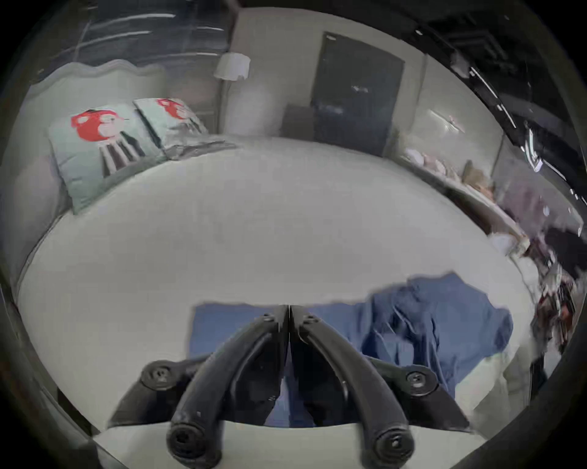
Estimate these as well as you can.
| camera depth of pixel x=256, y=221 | 0.28 m |
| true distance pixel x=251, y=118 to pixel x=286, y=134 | 0.97 m |
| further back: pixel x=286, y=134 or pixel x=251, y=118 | Pixel x=251, y=118 |
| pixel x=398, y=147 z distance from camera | 2.30 m |
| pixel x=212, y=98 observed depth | 1.70 m |
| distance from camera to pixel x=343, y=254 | 0.24 m |
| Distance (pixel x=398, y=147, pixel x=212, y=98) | 2.92 m |
